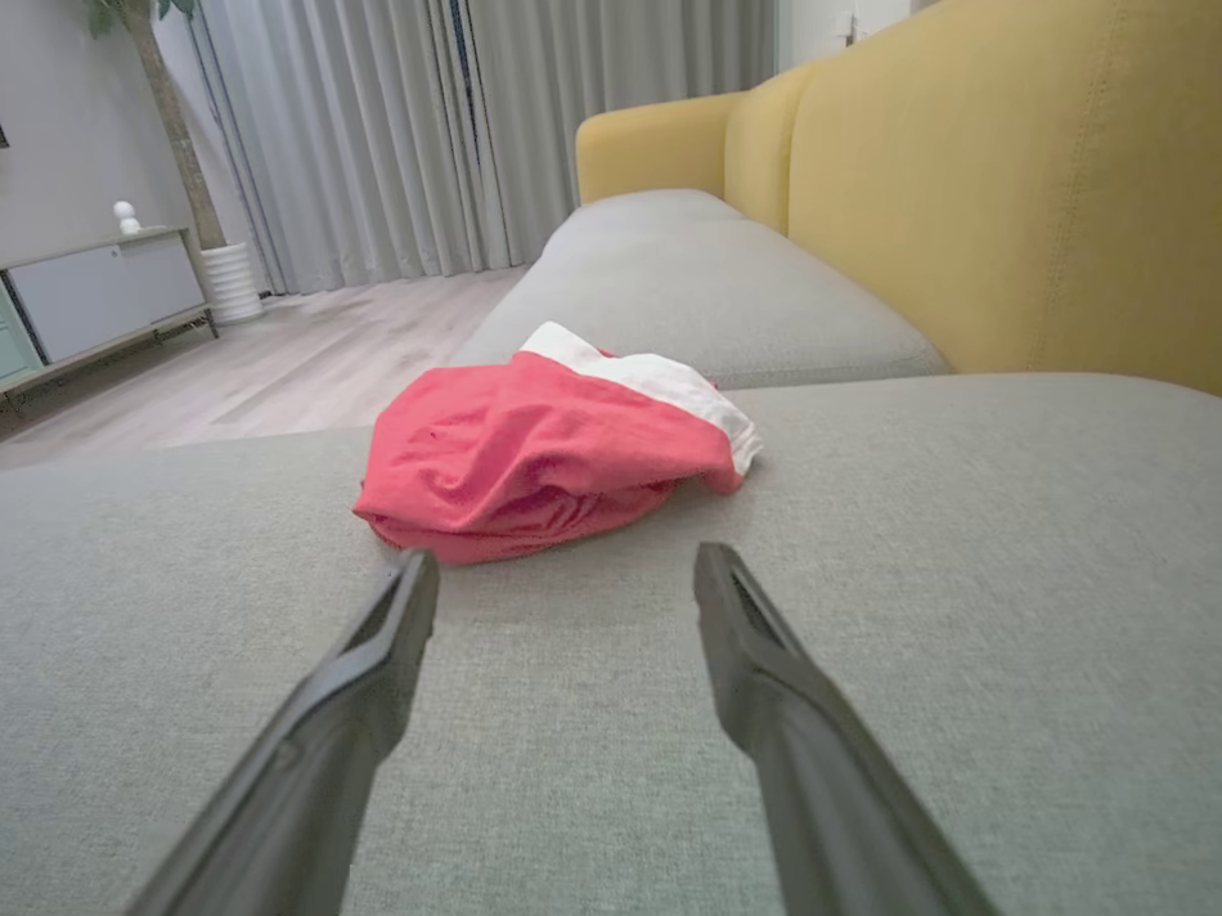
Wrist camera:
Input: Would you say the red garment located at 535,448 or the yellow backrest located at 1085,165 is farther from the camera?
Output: the yellow backrest
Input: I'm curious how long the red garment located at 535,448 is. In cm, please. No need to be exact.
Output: about 18 cm
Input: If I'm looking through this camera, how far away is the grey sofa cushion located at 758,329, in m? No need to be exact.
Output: about 0.66 m
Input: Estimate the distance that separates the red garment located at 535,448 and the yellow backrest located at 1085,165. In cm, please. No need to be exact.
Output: about 54 cm
